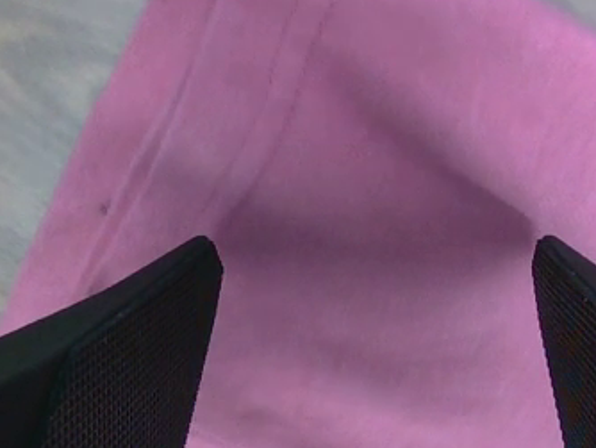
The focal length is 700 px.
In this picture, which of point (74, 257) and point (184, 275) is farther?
point (74, 257)

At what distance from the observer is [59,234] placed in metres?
0.171

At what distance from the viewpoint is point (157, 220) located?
16.5 cm

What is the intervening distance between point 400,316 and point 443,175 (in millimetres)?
36

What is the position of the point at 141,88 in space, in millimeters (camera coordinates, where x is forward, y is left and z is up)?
(160, 34, 30)

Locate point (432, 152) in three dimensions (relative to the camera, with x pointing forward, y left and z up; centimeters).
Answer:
(15.3, -3.0, 1.6)

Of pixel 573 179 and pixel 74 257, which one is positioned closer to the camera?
pixel 573 179

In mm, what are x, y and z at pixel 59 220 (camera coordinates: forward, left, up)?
(170, 54, 1)

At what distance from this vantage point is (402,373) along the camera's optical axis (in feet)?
0.567

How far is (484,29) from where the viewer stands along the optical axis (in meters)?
0.146

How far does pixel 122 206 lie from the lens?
16.5 cm

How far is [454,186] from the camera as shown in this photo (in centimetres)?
15.6

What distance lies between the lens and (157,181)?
0.162 meters

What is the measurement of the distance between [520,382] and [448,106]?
0.072 metres

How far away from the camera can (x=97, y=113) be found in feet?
0.532

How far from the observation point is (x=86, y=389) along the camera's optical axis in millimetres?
96

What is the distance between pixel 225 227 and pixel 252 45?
0.042m

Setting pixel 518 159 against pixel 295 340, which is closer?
pixel 518 159

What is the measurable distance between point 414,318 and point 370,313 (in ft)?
0.035

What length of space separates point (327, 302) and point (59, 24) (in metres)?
0.086

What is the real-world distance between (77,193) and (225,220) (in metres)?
0.035
